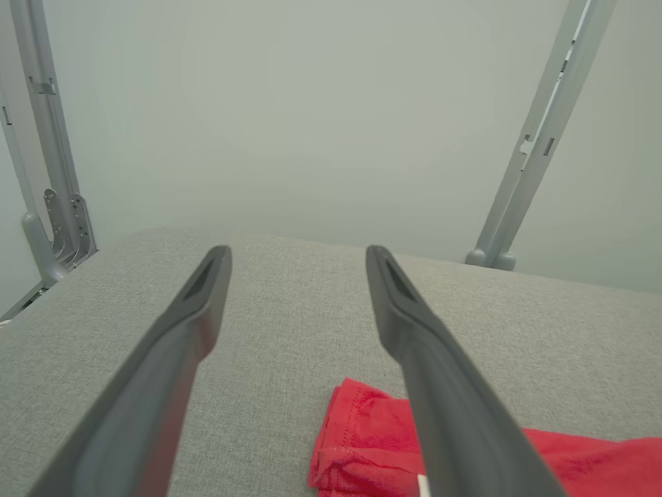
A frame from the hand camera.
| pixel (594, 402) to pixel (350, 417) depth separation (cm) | 6.1 |
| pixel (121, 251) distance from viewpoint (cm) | 40.1 |
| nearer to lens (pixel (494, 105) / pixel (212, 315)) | pixel (212, 315) |
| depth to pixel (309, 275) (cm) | 39.2 |
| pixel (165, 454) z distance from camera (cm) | 6.1 |
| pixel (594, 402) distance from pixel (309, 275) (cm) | 27.5 |
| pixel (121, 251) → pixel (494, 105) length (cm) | 68.0 |
